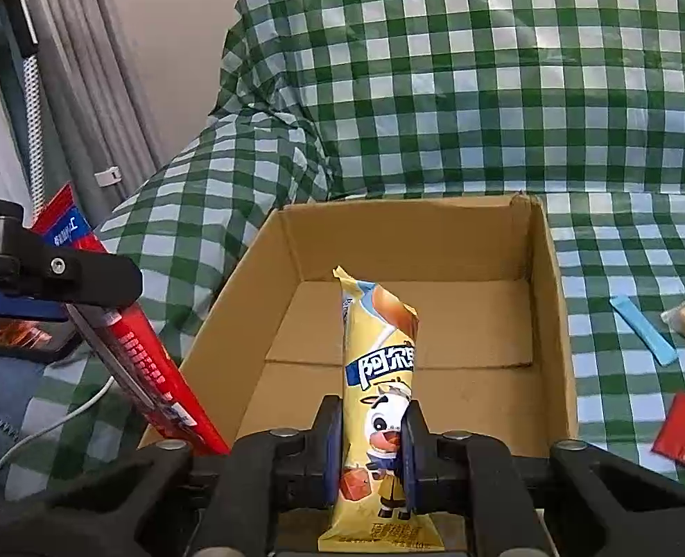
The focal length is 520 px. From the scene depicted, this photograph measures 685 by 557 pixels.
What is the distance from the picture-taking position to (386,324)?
14.4 cm

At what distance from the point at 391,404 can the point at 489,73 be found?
0.655 meters

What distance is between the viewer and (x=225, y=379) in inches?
17.44

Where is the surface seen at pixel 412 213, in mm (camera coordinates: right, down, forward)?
(73, -68, 538)

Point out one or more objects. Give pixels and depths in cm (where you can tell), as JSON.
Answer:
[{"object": "cardboard box", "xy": [545, 311]}, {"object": "blue stick", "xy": [643, 329], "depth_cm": 48.2}, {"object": "cartoon cow", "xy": [382, 394], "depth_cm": 12.9}]

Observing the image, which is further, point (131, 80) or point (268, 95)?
point (131, 80)

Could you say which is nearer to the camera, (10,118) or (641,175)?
(641,175)

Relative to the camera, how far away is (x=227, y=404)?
440 millimetres

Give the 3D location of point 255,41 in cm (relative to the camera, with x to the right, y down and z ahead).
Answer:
(-14.0, -37.1, 74.8)

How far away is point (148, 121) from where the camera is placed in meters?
1.107

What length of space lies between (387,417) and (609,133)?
2.231 ft

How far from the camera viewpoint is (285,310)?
57.9 cm

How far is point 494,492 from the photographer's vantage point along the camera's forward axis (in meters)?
0.073

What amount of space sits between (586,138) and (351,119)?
35.1 cm

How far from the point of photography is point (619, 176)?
2.211 ft

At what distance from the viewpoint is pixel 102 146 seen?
886 mm

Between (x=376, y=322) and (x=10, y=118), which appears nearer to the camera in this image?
(x=376, y=322)

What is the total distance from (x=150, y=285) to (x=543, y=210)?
1.270 feet
